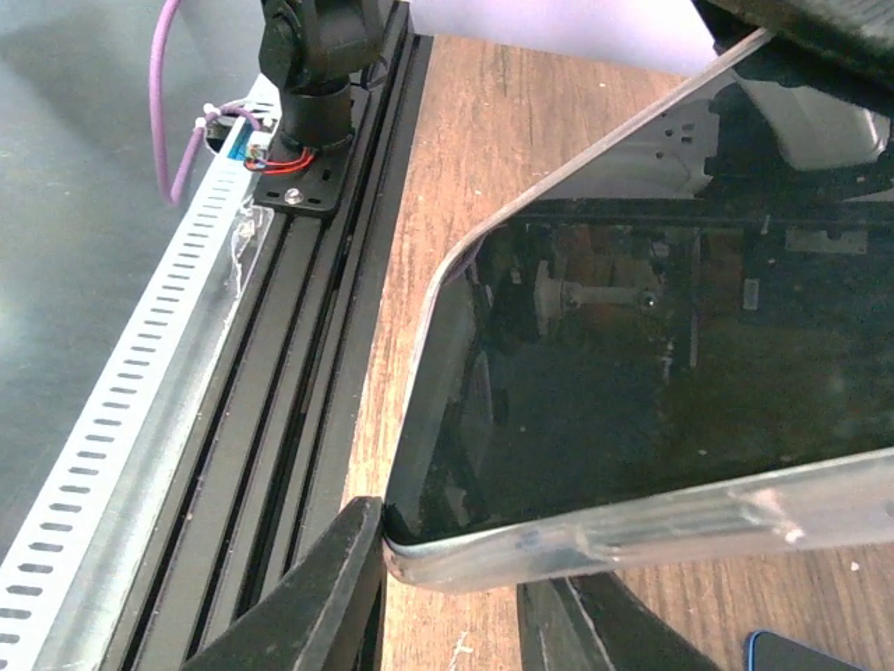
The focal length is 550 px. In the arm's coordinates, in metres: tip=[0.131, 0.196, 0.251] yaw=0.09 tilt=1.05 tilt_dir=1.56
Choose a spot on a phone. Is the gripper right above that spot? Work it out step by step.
Phone: at (671, 393)
Where the gripper would land: (453, 532)
Error right in the image: about 0.015 m
Error up in the image: about 0.003 m
Image right, in the arm's axes = (cos(yaw), sin(yaw)) = (cos(0.09), sin(0.09)) = (0.996, 0.090)
Image up, in the arm's axes = (-sin(yaw), cos(yaw)) = (-0.090, 0.996)
Move = error right * image right + error up * image up = 0.015 * (0.996, 0.090) + 0.003 * (-0.090, 0.996) = (0.015, 0.004) m
New position = tip + move = (0.131, 0.196) + (0.015, 0.004) = (0.146, 0.200) m
Length of the move = sqrt(0.015^2 + 0.004^2) = 0.016 m
Lined up (within 0.02 m)? 0.016 < 0.02, so yes
